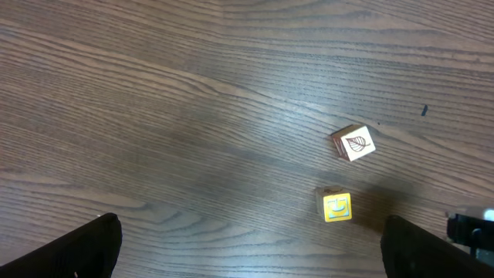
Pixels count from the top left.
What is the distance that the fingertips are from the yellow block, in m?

0.202 meters

